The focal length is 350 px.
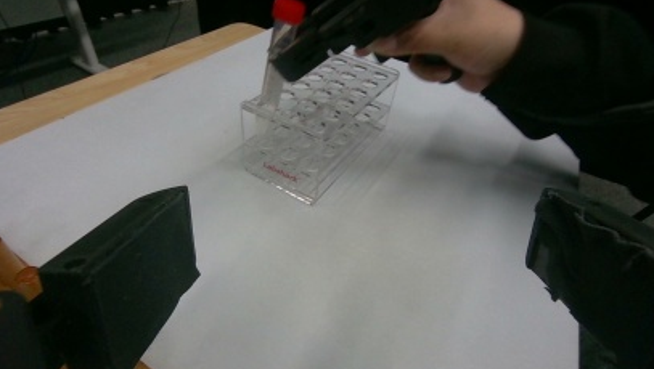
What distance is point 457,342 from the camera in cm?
22.9

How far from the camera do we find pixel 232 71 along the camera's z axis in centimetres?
47.3

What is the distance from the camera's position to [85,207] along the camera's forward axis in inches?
10.95

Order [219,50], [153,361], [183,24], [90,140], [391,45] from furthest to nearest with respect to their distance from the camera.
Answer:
[183,24], [219,50], [90,140], [391,45], [153,361]

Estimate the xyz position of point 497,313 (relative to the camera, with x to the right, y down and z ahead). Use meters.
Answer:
(0.122, 0.093, 0.248)

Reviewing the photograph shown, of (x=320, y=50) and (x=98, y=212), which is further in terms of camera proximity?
(x=98, y=212)

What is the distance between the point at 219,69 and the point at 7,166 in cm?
25.9

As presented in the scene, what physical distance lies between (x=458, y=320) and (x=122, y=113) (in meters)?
0.383

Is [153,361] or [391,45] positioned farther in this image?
[391,45]

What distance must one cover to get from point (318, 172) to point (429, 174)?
0.135 metres

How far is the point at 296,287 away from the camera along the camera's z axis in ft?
0.813

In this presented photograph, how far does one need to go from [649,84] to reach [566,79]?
0.062m

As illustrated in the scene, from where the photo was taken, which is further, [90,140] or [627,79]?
[90,140]

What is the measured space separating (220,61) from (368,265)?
37.1cm

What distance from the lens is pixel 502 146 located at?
0.410 meters

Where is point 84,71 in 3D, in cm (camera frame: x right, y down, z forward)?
(-110.0, -51.4, 156.9)

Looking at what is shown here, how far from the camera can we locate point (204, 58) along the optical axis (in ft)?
1.617

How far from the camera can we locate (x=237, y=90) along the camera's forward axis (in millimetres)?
438

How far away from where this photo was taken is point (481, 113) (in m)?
0.463

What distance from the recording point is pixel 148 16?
2.136 metres

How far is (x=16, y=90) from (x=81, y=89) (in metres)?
1.390

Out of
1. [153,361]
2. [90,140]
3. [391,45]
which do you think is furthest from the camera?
[90,140]

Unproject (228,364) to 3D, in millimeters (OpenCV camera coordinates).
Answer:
(-58, 107, 205)
